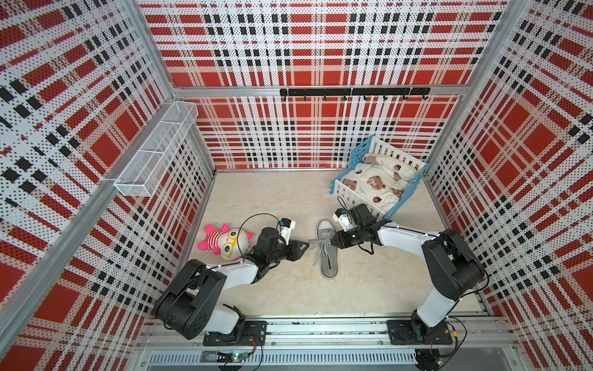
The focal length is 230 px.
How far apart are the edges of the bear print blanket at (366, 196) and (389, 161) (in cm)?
20.6
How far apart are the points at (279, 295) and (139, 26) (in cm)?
102.3
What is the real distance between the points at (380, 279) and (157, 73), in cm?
114.4
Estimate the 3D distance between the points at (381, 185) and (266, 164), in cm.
64.0
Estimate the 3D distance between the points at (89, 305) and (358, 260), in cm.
83.3
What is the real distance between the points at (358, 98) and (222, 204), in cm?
79.3
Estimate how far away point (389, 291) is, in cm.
84.9
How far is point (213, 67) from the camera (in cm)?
86.0
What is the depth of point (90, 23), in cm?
59.1
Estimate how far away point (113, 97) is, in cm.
65.6
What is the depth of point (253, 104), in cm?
98.4
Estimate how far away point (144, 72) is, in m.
0.784
